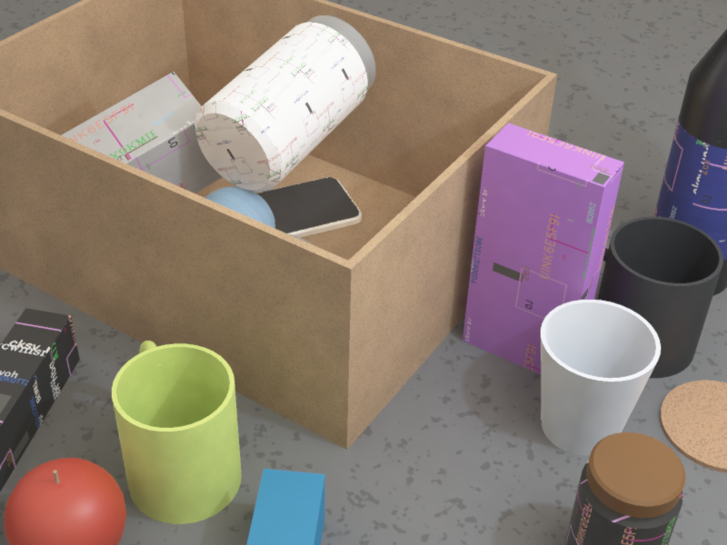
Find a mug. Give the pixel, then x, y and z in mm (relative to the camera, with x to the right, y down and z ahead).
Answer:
(186,455), at (-112, 116, 673)

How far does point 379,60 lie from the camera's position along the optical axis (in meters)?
0.94

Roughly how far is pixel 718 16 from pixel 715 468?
2.458 ft

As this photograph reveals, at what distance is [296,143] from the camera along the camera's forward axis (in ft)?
2.65

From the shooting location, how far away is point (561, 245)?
2.464 ft

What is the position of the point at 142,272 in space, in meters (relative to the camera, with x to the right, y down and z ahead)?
(-0.165, 0.000, 0.794)

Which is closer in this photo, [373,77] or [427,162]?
[373,77]

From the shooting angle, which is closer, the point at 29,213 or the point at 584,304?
the point at 584,304

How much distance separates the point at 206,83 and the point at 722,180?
523 millimetres

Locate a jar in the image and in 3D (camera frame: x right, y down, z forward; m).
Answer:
[627,493], at (0.154, 0.129, 0.620)

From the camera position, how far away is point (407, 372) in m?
0.82

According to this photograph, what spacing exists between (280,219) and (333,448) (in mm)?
265

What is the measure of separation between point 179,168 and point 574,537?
16.72 inches

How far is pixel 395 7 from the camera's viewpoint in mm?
1319

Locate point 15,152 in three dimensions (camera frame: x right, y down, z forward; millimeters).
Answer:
(-263, -91, 802)

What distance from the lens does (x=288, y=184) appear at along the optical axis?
101.7 centimetres

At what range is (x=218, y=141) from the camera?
2.672 ft

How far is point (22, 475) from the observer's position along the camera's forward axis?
0.74m

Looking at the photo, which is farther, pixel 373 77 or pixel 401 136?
pixel 401 136
